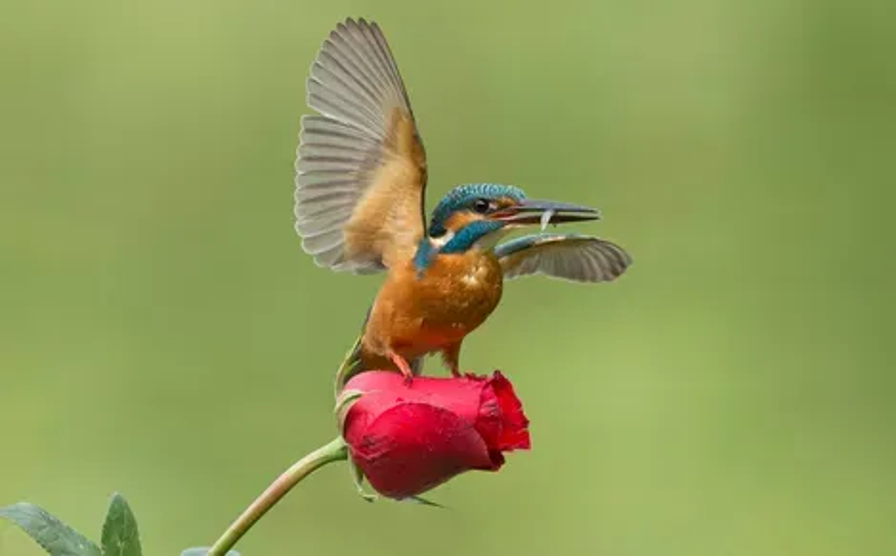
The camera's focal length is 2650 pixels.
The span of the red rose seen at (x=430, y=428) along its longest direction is 2 in.
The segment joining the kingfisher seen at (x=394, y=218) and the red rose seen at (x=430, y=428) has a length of 4 in.
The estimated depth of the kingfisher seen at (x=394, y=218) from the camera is 36 in.
